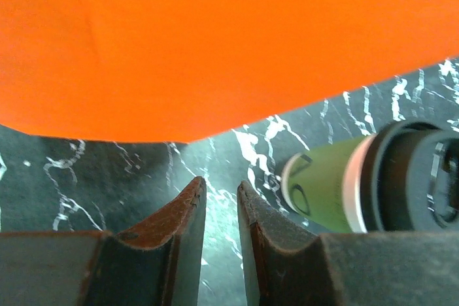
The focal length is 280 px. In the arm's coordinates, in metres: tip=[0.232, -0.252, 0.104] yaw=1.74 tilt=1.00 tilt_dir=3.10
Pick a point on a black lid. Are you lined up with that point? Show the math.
Black lid: pixel (421, 187)
Where the gripper would land if it went straight down: (187, 182)
Offset right in the picture ≈ 0.092 m
Offset up in the picture ≈ -0.001 m
Picture right, in the arm's axes = (cos(yaw), sin(yaw)) = (cos(1.74), sin(1.74)) = (-0.168, 0.986)
Picture up, in the arm's axes = (-sin(yaw), cos(yaw)) = (-0.986, -0.168)
Move = offset right × picture right + offset up × picture up = 0.092 × (-0.168, 0.986) + (-0.001) × (-0.986, -0.168) = (-0.014, 0.091) m
Goal = tip + move = (0.232, -0.252) + (-0.014, 0.091) = (0.218, -0.161) m
Length of the move = √((-0.014)² + 0.091²) = 0.092 m
Lined up (within 0.02 m)? 0.092 ≥ 0.02, so no
